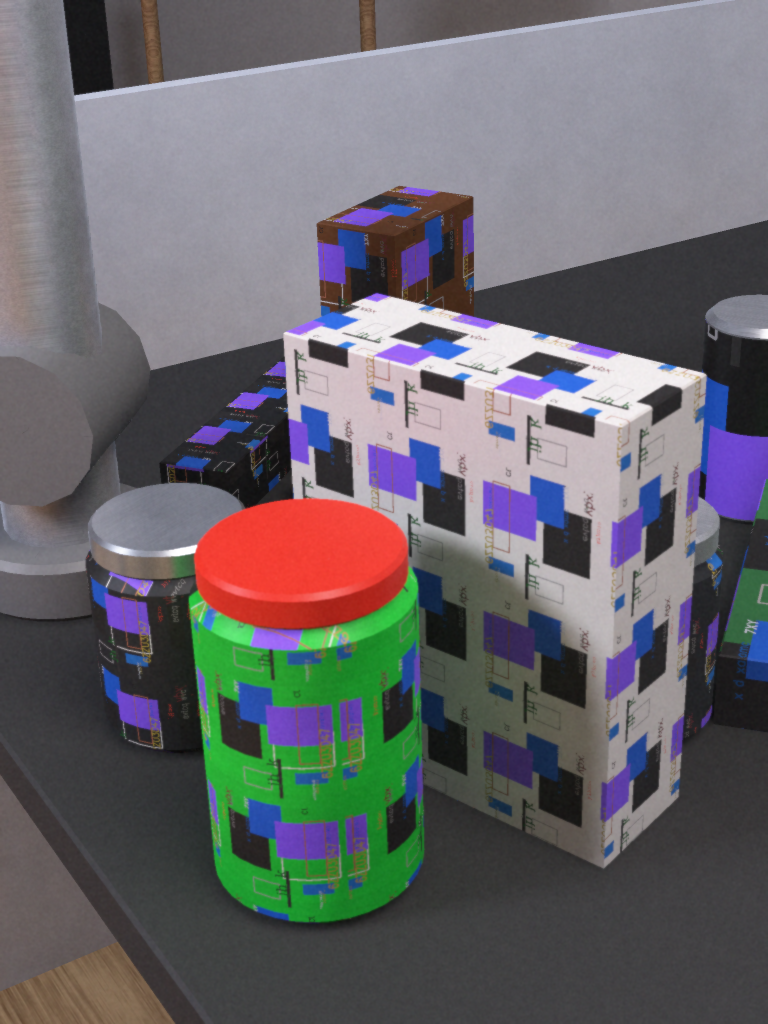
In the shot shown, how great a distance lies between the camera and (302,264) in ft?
4.42

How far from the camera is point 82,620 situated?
0.85m

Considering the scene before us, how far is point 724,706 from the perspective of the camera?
2.437ft

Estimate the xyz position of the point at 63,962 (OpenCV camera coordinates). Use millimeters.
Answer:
(-303, 426, 1493)

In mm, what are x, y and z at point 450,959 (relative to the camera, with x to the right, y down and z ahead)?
(26, 174, 614)

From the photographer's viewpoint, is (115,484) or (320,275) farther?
(320,275)

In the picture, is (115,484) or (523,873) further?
(115,484)

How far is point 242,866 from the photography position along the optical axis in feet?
2.06

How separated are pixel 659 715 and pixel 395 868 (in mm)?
128

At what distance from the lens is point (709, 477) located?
0.93m

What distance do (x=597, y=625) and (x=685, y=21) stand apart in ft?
3.34

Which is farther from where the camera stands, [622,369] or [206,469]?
[206,469]

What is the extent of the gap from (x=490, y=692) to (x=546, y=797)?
0.165 feet

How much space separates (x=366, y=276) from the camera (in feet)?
3.10

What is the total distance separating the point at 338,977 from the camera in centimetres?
60.7

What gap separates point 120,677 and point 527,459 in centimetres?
23.6

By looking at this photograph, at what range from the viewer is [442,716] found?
0.69m
